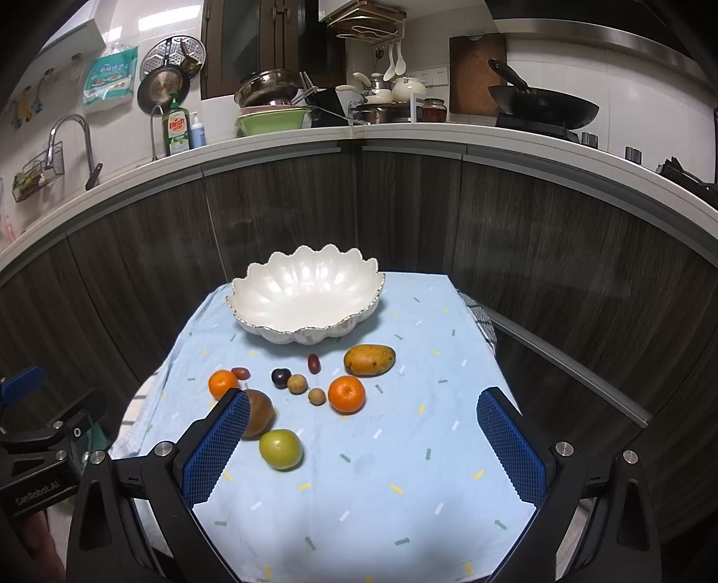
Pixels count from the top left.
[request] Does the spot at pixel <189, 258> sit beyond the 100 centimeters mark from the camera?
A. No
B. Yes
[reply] A
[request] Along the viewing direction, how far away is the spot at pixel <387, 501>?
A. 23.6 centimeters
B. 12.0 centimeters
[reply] A
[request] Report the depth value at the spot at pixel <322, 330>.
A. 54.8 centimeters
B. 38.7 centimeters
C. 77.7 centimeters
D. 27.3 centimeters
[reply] B
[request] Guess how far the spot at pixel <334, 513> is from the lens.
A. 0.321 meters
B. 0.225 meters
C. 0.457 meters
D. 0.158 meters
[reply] B
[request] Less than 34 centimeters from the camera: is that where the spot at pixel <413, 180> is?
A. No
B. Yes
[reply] A
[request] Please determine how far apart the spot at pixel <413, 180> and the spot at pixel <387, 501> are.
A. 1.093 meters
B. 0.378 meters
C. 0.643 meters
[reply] C
